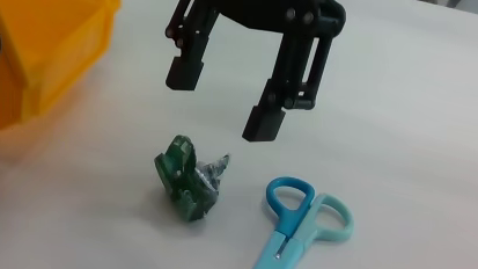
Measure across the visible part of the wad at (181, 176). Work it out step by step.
Physical size: about 3.9 cm
Edge pixels: (155, 165), (218, 192)
Apparent size = sqrt((218 - 155)^2 + (192 - 165)^2) = 69 px
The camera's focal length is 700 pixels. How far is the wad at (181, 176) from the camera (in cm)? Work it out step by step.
Depth = focal length * physical size / apparent size = 700 * 3.9 / 69 = 39.6 cm
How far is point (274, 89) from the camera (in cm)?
33.6
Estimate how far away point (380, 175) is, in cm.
47.1
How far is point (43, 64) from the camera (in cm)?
40.8
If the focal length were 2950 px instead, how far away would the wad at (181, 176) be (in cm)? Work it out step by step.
Depth = focal length * physical size / apparent size = 2950 * 3.9 / 69 = 166.7 cm
